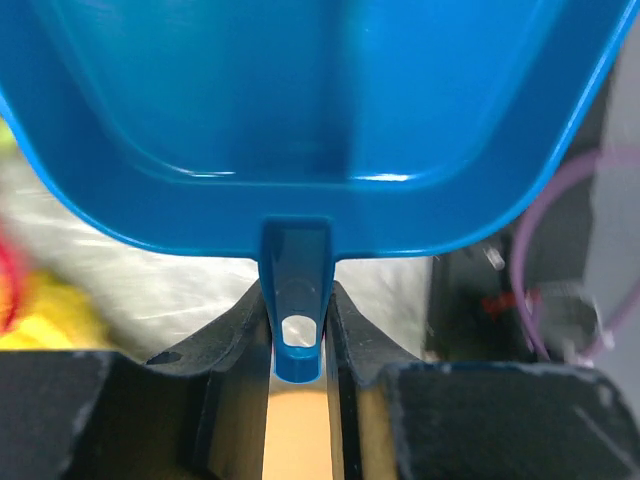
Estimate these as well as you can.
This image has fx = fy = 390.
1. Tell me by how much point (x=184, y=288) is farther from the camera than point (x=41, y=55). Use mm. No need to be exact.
266 mm farther.
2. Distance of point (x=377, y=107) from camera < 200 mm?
Yes
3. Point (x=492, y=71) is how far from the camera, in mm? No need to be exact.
90 mm from the camera.
